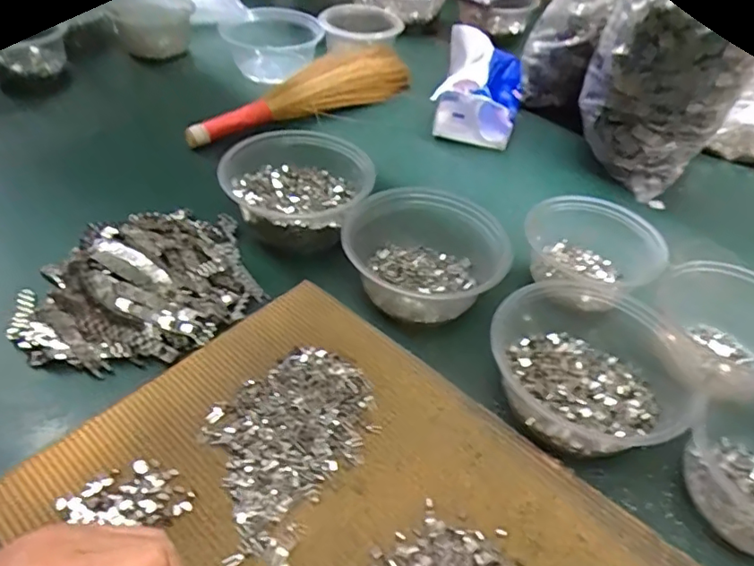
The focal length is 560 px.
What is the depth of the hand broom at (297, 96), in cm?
67.8
